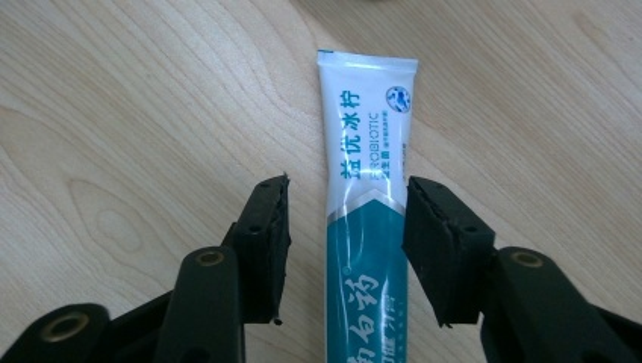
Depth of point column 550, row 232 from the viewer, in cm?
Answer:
15.3
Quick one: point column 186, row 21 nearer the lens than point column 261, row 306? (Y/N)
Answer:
N
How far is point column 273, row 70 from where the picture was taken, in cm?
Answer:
15.4
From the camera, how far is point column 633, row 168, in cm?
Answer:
15.6
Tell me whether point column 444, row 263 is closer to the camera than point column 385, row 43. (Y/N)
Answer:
Y
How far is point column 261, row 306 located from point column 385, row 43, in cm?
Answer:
13.3
